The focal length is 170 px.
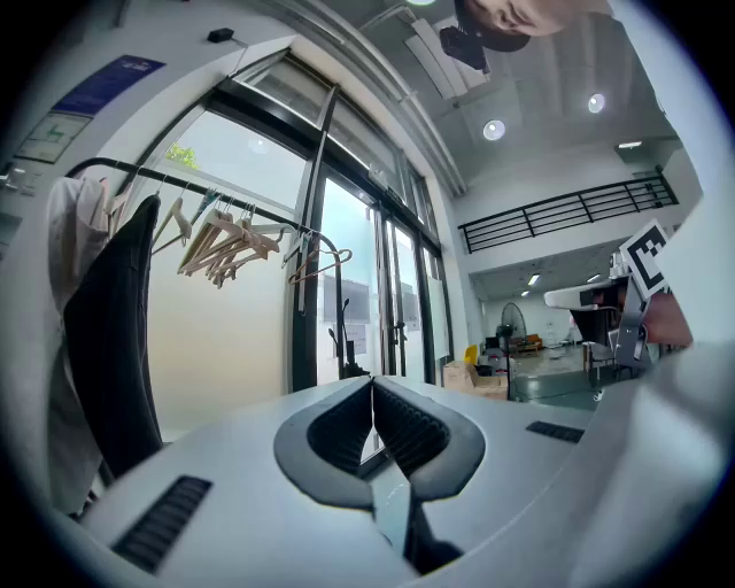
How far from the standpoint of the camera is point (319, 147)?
1.061m

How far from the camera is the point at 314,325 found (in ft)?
3.086

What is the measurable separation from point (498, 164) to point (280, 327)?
5.880 m

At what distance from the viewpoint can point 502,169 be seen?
3283 millimetres

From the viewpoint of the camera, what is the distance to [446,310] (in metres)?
2.773

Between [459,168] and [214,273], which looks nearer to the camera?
[214,273]

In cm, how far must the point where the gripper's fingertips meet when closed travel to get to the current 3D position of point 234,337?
79.9

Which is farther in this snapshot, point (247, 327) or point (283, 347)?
point (283, 347)

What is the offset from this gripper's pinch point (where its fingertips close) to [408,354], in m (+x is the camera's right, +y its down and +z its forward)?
(0.384, 0.553, 1.522)

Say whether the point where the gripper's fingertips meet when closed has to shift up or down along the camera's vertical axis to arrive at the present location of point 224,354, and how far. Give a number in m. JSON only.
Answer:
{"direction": "down", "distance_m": 0.206}

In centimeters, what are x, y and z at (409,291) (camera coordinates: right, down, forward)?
(45.3, -2.0, 188.5)

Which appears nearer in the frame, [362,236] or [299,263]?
[299,263]

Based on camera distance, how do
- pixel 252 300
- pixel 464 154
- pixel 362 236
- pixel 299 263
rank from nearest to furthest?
pixel 252 300 → pixel 299 263 → pixel 362 236 → pixel 464 154

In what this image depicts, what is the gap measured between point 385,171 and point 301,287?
2.323 m

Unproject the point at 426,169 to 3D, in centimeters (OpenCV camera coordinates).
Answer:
(127.3, -271.3, 322.4)

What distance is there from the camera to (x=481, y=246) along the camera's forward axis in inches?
141.75

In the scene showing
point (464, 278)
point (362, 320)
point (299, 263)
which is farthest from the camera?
point (464, 278)

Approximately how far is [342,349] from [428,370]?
63.12 inches

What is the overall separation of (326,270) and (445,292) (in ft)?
7.822

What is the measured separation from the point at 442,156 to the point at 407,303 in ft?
11.848

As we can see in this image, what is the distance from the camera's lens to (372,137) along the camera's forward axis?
2220 millimetres

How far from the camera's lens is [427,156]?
3.015 meters

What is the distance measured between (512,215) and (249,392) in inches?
203.07

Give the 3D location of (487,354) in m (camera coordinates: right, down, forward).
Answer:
(2.720, 1.406, 3.392)

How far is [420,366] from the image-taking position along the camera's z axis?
1811 mm

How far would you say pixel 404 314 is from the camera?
5.629 ft

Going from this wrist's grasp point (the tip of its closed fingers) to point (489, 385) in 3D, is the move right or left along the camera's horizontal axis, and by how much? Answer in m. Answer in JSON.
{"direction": "right", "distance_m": 1.341}
